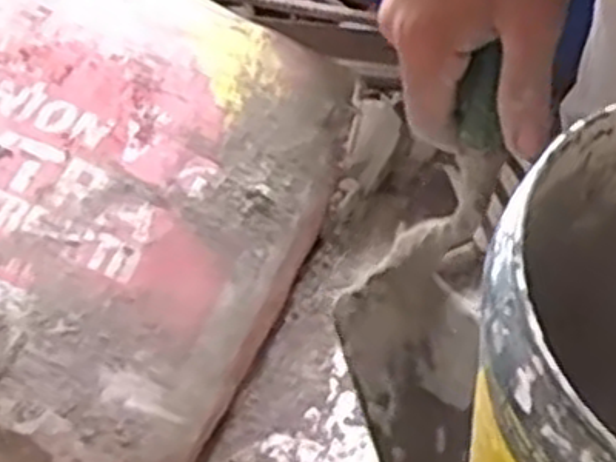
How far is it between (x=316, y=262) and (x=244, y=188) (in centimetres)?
10.5

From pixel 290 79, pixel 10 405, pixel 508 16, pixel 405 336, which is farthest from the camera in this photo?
pixel 290 79

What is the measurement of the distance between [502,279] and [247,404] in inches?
15.73

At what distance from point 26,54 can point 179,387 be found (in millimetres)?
348

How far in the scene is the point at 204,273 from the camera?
2.933 feet

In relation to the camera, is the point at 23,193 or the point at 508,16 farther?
the point at 23,193

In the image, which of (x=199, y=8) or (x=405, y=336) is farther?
(x=199, y=8)

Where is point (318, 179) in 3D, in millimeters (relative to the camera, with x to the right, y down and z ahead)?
(12, -49, 970)

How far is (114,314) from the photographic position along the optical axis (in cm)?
86.8

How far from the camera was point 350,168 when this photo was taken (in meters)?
0.999

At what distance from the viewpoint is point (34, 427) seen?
0.823m

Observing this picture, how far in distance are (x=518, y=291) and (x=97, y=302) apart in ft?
1.406

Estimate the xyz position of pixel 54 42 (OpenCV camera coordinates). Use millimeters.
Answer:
(-228, -174, 990)

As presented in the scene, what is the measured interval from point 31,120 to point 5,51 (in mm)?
85

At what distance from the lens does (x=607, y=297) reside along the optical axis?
816 millimetres

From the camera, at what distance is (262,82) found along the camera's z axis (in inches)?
38.94

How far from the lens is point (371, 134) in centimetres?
100.8

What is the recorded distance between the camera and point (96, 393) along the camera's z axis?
84.1cm

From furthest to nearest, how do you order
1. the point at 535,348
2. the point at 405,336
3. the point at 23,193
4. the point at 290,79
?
the point at 290,79 > the point at 23,193 > the point at 535,348 > the point at 405,336

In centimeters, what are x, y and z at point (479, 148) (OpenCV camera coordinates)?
(7.8, -3.8, 45.7)

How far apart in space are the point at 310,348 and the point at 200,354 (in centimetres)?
11.2

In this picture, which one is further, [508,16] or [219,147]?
[219,147]

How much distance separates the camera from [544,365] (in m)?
0.524
